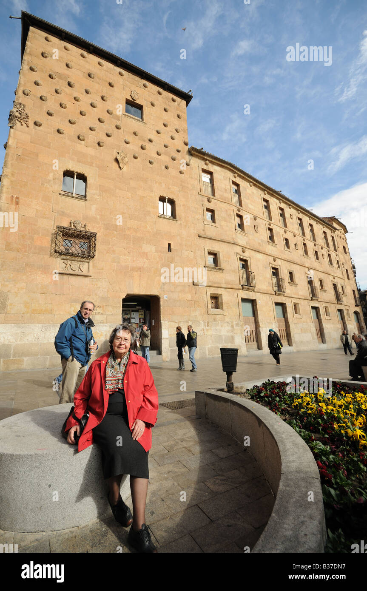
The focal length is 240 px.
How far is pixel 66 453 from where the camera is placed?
1949mm

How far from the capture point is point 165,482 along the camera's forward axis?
254 centimetres

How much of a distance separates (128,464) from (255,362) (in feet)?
37.0

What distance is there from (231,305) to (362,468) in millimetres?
13132

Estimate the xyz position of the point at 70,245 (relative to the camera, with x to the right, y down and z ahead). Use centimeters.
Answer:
(-482, -212, 1038)

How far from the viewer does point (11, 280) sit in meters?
9.02

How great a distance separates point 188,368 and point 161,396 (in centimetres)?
479

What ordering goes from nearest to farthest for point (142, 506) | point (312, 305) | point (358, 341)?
point (142, 506)
point (358, 341)
point (312, 305)

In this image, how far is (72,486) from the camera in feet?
6.39

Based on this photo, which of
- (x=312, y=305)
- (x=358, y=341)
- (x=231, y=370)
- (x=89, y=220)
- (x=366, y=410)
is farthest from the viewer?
(x=312, y=305)

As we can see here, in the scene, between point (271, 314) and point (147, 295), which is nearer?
point (147, 295)

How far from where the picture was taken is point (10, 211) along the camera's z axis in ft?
31.1

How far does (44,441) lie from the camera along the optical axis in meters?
2.09

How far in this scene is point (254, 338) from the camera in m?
16.5

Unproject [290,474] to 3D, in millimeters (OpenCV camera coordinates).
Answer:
(799, 1341, 1816)

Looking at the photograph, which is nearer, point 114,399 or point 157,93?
point 114,399

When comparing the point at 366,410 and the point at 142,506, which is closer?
the point at 142,506

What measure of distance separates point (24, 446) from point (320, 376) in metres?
7.11

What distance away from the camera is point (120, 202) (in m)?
12.2

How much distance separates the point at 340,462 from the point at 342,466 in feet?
0.28

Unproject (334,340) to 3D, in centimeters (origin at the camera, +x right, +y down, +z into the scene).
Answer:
(1473, 443, 2375)

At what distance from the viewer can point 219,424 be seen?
12.9 ft
